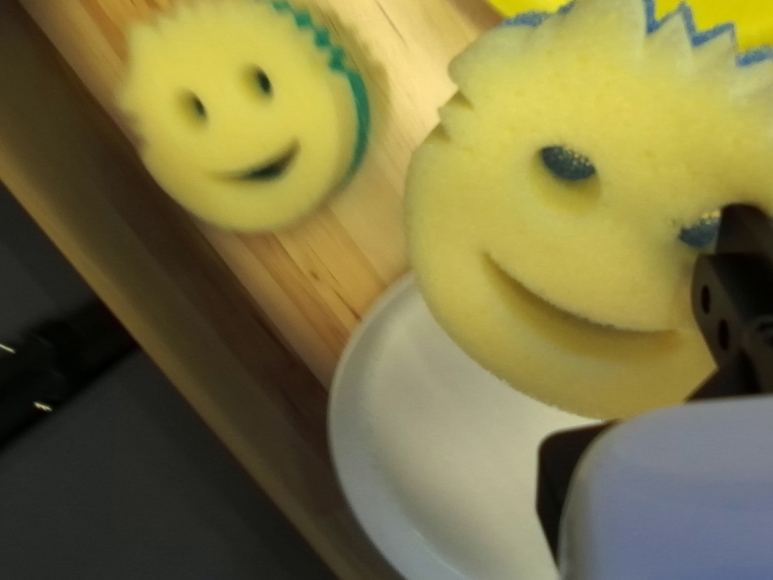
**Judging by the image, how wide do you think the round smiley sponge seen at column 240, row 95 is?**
0.103 m

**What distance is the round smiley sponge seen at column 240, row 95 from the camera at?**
0.292 m

